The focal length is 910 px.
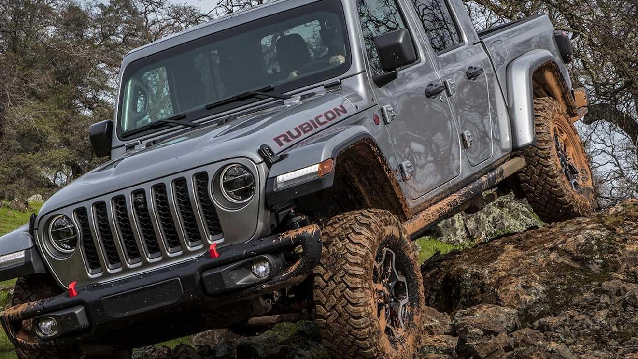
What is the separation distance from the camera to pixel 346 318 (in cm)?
478

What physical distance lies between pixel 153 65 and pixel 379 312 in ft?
8.42

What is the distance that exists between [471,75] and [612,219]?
1864mm

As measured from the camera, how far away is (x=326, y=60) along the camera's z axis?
6056 millimetres

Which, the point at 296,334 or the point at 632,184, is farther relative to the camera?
the point at 632,184

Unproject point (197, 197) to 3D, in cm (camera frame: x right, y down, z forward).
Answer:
(-63, 10, 476)

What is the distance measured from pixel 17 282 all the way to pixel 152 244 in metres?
1.13

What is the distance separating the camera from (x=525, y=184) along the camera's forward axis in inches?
309

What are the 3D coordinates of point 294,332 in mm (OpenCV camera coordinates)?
(-190, 1202, 7194)

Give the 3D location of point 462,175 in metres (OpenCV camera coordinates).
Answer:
(1.06, -0.03, 6.81)

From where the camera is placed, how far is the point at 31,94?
134 feet

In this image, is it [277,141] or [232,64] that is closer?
[277,141]

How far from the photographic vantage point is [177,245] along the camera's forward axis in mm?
4847

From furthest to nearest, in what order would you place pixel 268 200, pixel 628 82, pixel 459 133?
pixel 628 82, pixel 459 133, pixel 268 200

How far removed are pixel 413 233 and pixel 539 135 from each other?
89.8 inches

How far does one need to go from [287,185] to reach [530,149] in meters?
3.66

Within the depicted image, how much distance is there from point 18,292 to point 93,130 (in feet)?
5.09

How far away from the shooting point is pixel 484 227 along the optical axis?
49.4ft

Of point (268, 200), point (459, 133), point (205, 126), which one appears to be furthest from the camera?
point (459, 133)

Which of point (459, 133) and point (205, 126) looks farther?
point (459, 133)

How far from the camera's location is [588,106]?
14.5 meters

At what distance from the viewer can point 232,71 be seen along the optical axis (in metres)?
6.18

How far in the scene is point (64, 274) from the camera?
5.12 metres
